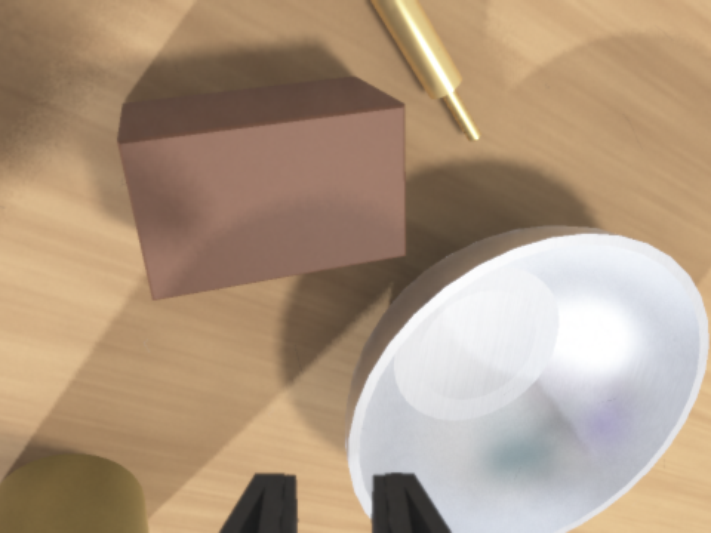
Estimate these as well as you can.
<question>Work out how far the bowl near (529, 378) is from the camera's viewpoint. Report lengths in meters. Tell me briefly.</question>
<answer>About 0.228 meters from the camera.</answer>
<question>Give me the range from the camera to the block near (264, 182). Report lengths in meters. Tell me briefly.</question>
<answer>0.132 meters.</answer>
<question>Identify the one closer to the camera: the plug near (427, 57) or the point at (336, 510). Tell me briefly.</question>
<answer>Looks like the plug near (427, 57).</answer>
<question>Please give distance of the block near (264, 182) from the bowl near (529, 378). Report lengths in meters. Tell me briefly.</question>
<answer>About 0.138 meters.</answer>
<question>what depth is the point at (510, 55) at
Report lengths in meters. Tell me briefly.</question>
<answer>I'd estimate 0.177 meters.</answer>
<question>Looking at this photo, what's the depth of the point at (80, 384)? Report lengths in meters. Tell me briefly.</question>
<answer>The point at (80, 384) sits about 0.181 meters away.</answer>
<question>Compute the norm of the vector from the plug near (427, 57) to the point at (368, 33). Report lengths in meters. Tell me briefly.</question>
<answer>Straight line: 0.017 meters.</answer>
